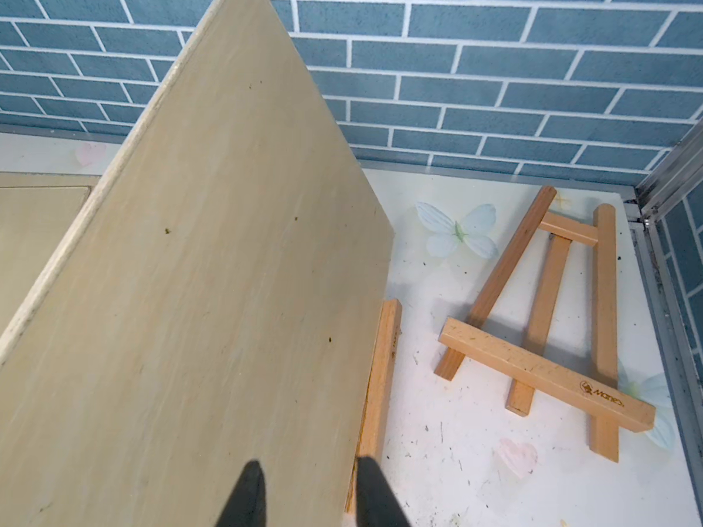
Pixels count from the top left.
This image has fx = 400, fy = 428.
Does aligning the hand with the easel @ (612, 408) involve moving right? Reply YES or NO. YES
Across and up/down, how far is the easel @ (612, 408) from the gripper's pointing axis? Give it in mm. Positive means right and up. [293, -202]
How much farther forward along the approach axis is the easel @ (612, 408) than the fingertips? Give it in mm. 208
